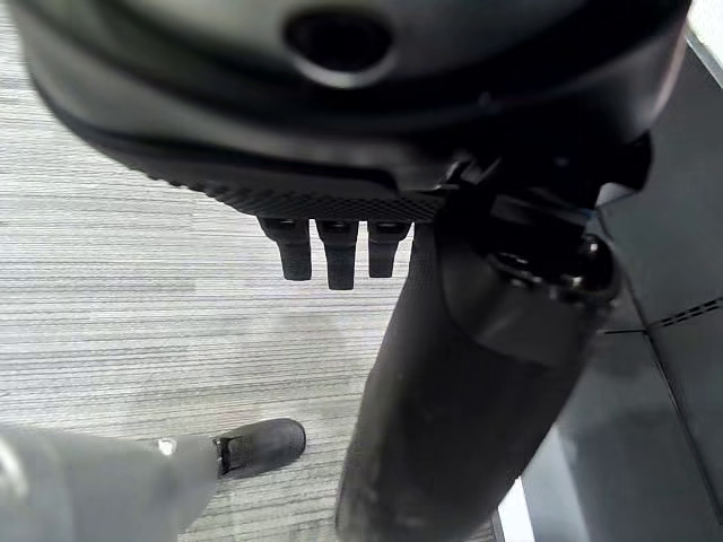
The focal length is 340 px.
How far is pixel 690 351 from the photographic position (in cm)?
52.9

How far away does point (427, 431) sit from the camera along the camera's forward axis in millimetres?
72

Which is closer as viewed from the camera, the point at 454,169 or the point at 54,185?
the point at 454,169

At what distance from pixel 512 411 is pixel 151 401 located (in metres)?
0.60

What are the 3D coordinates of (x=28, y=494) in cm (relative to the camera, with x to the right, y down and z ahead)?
(-18.4, 11.1, 17.5)

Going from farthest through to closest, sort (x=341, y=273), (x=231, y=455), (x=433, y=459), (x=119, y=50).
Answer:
(x=231, y=455) > (x=341, y=273) > (x=433, y=459) > (x=119, y=50)

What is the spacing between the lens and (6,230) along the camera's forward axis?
56.6 cm

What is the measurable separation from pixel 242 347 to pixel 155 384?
13.3 centimetres

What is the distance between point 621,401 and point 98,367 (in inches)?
31.42

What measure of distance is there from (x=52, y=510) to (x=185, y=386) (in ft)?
1.20

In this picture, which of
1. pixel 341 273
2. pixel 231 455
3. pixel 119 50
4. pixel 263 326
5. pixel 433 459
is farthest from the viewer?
pixel 263 326

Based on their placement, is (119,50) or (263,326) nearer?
(119,50)

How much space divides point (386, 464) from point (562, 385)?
0.144ft

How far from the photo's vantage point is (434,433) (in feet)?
0.23

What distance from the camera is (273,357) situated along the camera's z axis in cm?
57.1

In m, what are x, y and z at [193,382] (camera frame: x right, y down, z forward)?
(-0.288, 0.154, 0.535)

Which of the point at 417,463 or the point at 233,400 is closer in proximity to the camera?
the point at 417,463

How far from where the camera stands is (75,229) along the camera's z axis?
1.931ft

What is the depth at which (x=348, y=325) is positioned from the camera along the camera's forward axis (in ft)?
2.03

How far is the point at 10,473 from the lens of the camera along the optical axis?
0.17 metres

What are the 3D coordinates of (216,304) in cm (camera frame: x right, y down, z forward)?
(-27.7, 3.5, 58.7)

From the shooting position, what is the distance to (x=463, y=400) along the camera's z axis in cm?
6.5

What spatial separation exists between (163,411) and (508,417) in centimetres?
59.0
